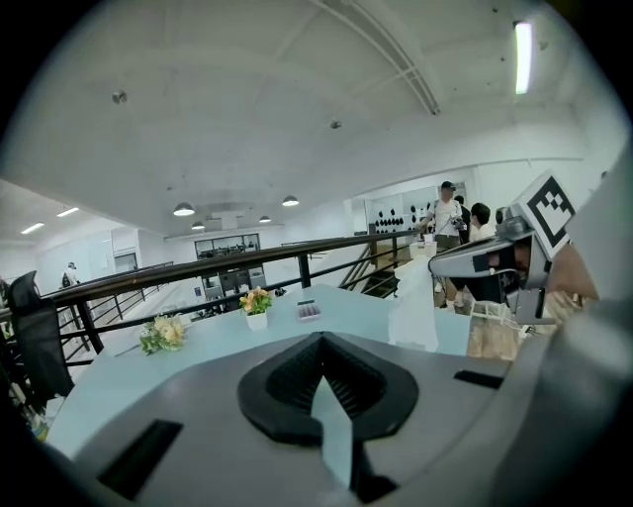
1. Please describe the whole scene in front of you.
I'm looking across a pale table with some flowers on it, in a large white room with lights on the ceiling. A dark railing runs behind the table, and a few people are in the background towards the right. A grey device with a patterned marker is close by on the right.
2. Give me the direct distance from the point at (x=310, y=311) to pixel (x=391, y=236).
1.52 meters
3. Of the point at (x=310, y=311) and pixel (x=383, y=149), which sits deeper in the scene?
pixel (x=383, y=149)
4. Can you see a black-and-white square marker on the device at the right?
Yes, there is one.
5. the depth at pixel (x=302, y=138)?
2.91 meters
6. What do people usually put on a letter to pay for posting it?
A postage stamp
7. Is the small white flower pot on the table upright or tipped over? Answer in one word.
Upright
